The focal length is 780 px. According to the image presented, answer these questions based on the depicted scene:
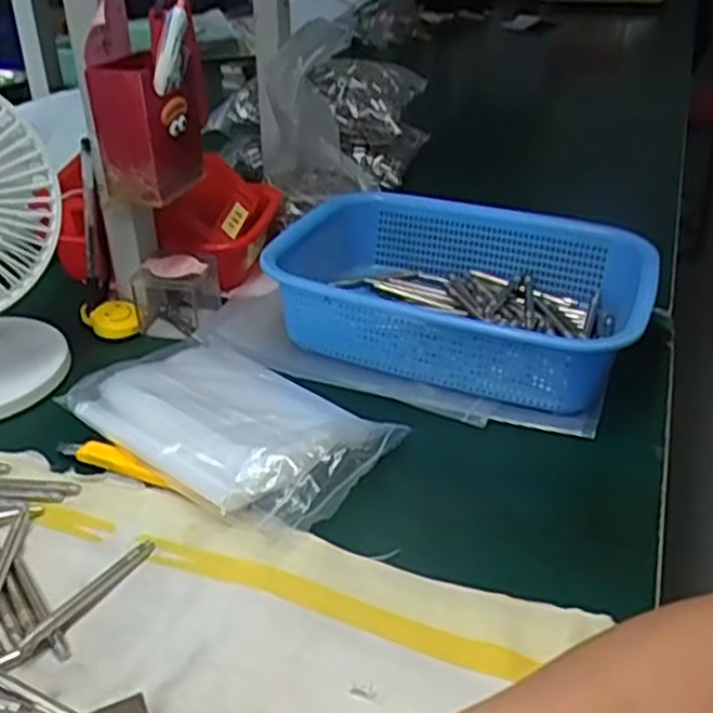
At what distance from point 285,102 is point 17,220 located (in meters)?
0.358

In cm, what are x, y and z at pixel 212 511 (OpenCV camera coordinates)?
(-8.7, 9.3, 46.7)

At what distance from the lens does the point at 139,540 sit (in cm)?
46.5

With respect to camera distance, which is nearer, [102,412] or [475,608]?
[475,608]

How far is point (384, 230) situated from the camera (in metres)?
0.745

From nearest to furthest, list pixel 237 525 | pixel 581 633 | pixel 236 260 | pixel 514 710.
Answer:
1. pixel 514 710
2. pixel 581 633
3. pixel 237 525
4. pixel 236 260

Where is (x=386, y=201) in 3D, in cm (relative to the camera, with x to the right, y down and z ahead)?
(2.8, -14.5, 73.1)

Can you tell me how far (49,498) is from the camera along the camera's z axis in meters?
0.496

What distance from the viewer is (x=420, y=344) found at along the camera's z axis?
0.567m

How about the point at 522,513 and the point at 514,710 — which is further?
the point at 522,513

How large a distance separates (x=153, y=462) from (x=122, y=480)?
29mm

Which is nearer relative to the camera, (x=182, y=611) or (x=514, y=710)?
(x=514, y=710)

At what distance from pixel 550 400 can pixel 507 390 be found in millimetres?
30

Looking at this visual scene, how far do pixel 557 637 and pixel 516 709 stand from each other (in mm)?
109

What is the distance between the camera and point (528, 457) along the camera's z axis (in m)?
0.523

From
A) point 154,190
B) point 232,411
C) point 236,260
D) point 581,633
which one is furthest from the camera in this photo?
point 236,260

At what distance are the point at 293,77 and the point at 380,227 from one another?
20.3cm

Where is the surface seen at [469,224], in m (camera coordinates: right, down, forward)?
(0.101, -0.119, 0.703)

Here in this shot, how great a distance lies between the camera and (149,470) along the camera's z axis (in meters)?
0.501

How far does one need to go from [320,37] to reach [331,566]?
25.22 inches

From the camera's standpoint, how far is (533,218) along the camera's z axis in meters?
0.664

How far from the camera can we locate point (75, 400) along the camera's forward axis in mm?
551

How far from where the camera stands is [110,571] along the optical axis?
0.445 metres
